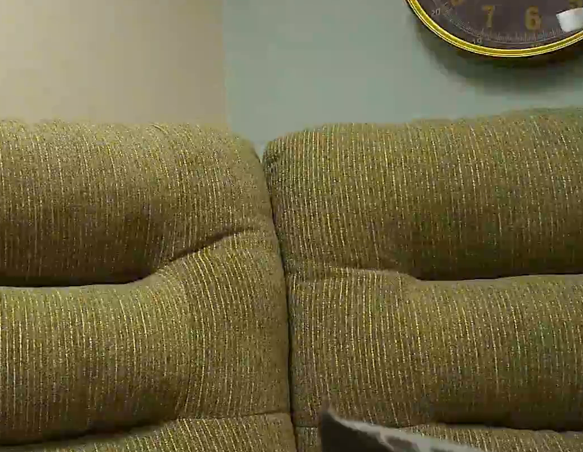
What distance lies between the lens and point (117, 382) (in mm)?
605

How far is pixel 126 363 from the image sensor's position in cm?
61.5

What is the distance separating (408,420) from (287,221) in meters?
0.323

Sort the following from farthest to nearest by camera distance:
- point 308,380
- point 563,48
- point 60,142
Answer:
1. point 563,48
2. point 308,380
3. point 60,142

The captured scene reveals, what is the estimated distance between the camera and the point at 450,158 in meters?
0.839

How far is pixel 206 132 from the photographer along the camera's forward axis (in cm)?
86.5

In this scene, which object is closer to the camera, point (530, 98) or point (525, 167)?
point (525, 167)

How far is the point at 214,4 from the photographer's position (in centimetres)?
179.8

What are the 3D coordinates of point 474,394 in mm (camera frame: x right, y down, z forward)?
(235, 207, 719)

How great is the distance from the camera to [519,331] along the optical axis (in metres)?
0.731

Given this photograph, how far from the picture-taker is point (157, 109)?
1530 millimetres

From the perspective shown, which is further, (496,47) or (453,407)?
(496,47)

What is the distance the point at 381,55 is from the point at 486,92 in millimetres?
294

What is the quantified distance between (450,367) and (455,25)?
936 millimetres

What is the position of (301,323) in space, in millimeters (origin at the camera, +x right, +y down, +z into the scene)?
(19, 131, 772)

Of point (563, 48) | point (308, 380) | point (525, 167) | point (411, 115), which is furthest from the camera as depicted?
point (411, 115)

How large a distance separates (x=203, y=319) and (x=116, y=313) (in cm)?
11.3

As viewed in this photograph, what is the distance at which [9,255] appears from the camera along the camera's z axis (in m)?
0.621

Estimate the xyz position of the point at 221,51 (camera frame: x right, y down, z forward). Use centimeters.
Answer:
(-20.9, -57.3, 180.4)

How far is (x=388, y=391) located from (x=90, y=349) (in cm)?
37.9

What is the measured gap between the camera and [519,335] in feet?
2.392

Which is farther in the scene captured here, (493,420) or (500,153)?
(500,153)

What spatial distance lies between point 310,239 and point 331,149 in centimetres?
15.1
